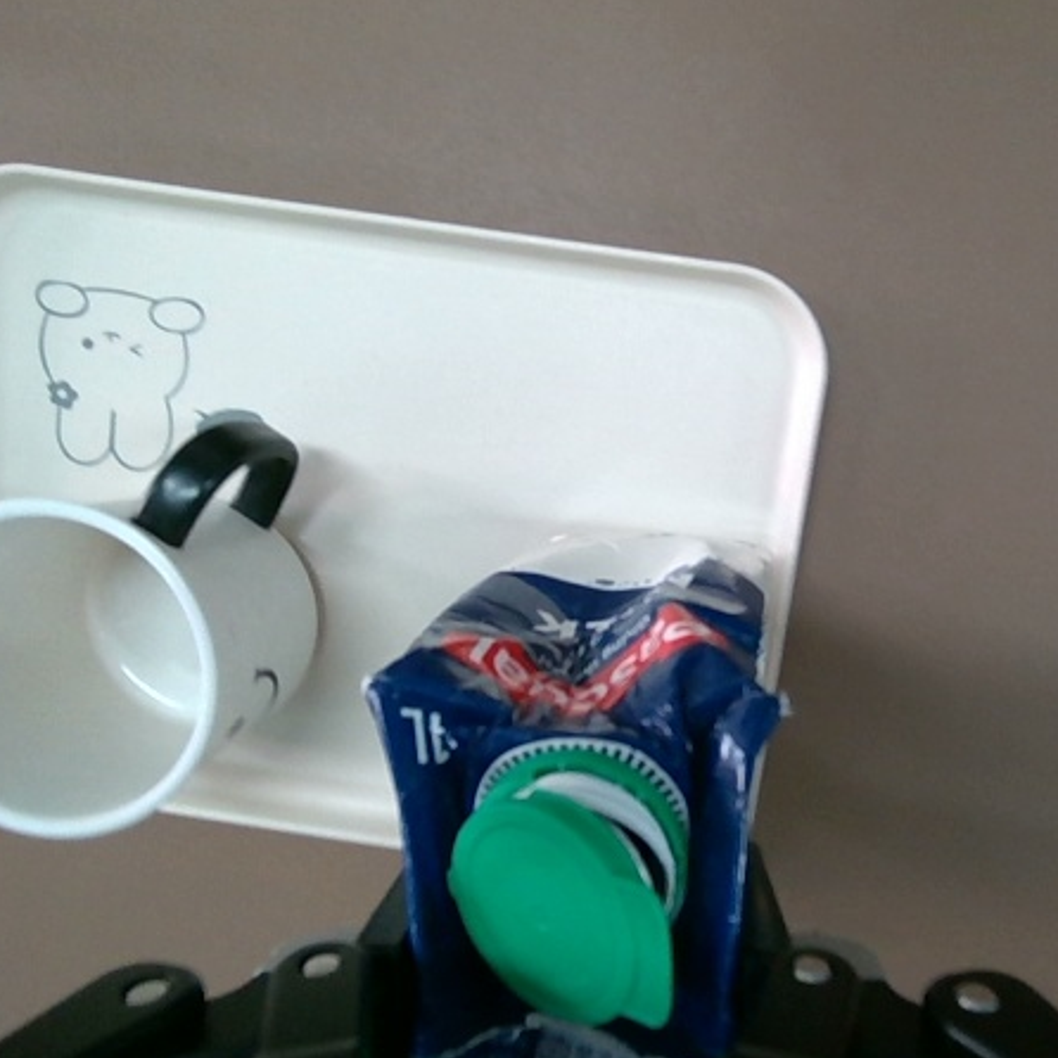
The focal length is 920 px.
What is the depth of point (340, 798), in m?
0.341
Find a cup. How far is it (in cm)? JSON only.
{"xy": [84, 648], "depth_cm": 30.7}
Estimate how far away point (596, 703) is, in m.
0.142
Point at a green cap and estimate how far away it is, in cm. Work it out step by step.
Position in the image: (558, 904)
Edge pixels: (492, 797), (625, 1016)
Size in pixels = √((625 − 492)² + (1016 − 797)²) = 256 px
Physical size ≈ 3.5 cm
Depth = focal length × physical size / size in pixels = 920 × 3.5 / 256 = 12.6 cm
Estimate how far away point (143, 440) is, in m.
0.327
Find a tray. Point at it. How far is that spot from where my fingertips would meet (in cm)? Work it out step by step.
Where the fingertips would meet: pixel (595, 893), depth ≈ 16.4 cm
Tray: pixel (489, 394), depth ≈ 32.0 cm
Forward = object depth − fingertip depth = 32.0 − 16.4 = 15.6 cm
Right of the fingertips ≈ -4.7 cm
Down from the fingertips ≈ -11.7 cm
Distance = √(forward² + right² + down²) = √(15.6² + (-4.7)² + (-11.7)²) = 20.1 cm
